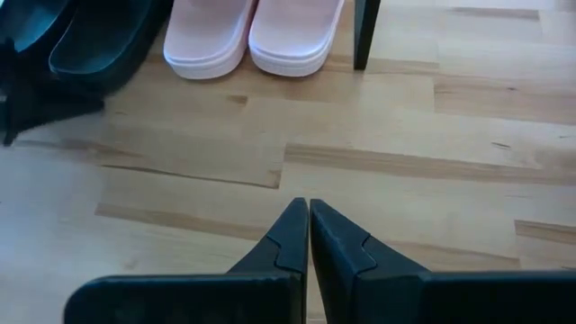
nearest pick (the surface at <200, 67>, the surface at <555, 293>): the surface at <555, 293>
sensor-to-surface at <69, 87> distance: 11 inches
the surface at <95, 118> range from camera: 12 inches
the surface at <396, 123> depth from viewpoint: 10 inches
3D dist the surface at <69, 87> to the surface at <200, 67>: 5 inches
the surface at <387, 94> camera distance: 11 inches
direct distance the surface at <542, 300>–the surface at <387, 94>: 10 inches
